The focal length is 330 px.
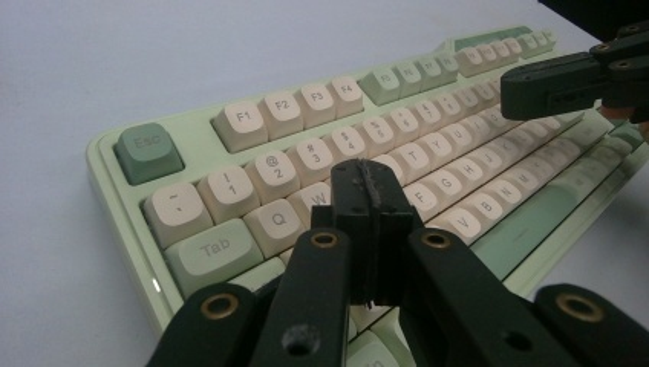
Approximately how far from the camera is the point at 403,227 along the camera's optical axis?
7.7 centimetres

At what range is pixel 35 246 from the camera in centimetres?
12.4

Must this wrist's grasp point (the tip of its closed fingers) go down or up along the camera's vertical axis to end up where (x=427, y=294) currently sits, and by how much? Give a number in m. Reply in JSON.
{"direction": "down", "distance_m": 0.019}

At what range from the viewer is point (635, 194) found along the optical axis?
244 millimetres

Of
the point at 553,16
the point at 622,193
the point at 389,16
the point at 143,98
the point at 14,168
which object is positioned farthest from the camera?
the point at 553,16

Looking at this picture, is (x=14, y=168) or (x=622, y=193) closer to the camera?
(x=14, y=168)

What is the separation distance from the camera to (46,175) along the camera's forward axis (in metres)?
0.141

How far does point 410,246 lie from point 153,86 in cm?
17.8

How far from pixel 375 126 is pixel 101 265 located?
128 millimetres

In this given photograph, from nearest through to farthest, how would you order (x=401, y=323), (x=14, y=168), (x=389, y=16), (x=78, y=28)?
(x=401, y=323), (x=14, y=168), (x=78, y=28), (x=389, y=16)

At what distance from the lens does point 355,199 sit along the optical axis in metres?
0.083

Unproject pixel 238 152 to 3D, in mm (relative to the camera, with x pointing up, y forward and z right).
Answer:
(13, 137, -36)

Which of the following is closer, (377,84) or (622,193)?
(377,84)

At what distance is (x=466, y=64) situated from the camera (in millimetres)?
221

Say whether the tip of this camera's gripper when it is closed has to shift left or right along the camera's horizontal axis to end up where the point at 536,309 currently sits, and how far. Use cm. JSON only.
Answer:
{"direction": "right", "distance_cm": 2.6}

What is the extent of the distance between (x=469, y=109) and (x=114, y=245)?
0.629 feet

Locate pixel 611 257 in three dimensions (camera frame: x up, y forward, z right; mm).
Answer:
(-44, 198, 172)

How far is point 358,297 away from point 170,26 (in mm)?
227

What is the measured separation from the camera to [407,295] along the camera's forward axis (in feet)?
0.247

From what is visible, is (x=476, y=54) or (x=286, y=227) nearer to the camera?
(x=286, y=227)

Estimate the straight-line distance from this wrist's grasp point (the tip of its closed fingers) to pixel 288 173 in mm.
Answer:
30

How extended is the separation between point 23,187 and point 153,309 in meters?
0.089

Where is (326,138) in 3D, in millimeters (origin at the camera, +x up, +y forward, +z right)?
(20, 147, 1)

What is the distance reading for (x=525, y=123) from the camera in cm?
20.7

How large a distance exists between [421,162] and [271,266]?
8.7 centimetres

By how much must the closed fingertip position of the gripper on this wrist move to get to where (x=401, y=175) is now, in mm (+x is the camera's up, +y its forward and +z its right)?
(6, 39, 25)

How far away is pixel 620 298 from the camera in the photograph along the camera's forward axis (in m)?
0.181
